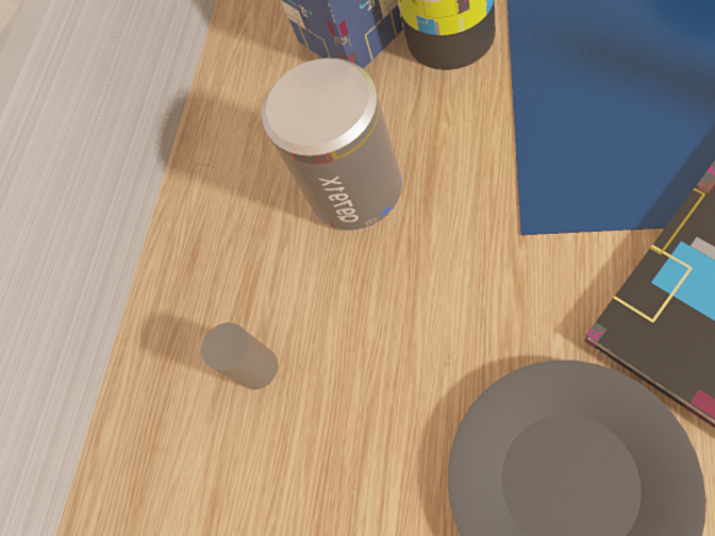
How far is the cylinder @ <238, 356> from me, looking through this camera? Roughly 15.3 in.
Is the separation between the can @ <335, 141> and the camera under 20 in? Answer yes or no. yes
Which is farther out, the surface at <291, 188> or the surface at <699, 283>? I think the surface at <291, 188>.
Could you check if the surface at <338, 200> is closer to the camera than 30 in? Answer yes or no. yes
The can @ <335, 141> from the cylinder @ <238, 356>, distance? That's roughly 5.7 in.
